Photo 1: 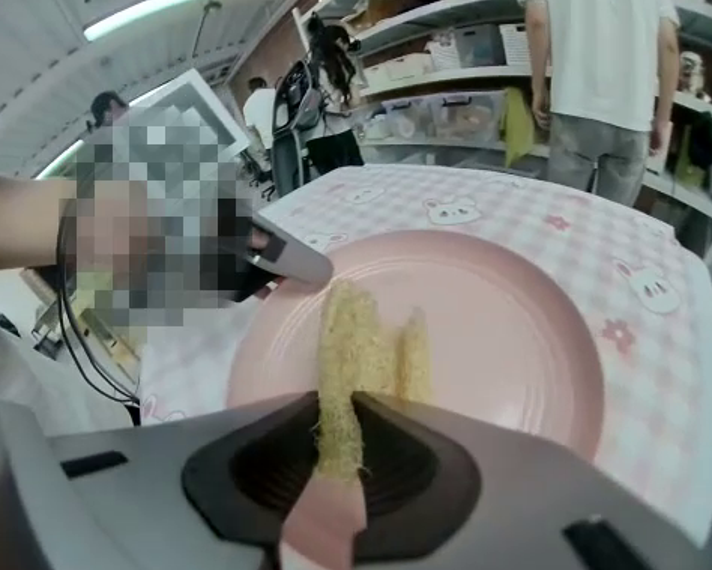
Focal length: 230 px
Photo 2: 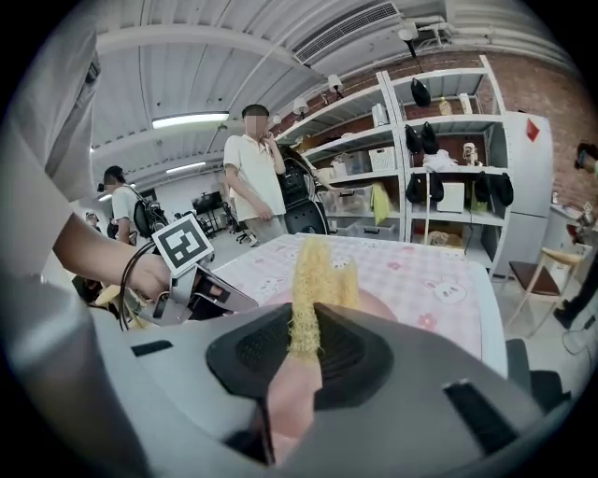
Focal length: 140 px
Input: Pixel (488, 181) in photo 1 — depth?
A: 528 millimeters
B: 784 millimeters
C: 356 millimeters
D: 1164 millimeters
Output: C
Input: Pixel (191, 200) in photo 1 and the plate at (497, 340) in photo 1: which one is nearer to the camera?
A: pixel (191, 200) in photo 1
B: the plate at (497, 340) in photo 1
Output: A
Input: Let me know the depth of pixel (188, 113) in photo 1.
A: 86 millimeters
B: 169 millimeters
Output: A
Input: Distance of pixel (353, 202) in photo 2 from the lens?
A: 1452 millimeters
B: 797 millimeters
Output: A
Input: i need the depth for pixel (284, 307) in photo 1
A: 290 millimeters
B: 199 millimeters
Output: B
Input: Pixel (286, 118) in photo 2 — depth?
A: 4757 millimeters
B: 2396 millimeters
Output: B
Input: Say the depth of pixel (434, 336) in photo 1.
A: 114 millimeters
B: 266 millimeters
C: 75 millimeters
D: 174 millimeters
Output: D
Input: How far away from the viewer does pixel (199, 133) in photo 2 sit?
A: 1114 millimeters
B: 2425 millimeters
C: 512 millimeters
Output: B
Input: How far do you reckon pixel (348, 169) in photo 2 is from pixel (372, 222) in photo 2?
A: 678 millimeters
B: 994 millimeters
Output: A
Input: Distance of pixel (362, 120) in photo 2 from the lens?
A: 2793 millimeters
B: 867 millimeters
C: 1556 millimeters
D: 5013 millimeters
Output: C
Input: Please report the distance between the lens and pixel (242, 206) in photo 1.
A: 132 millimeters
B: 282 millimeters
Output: A
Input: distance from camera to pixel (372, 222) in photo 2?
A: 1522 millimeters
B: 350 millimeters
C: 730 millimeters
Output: A
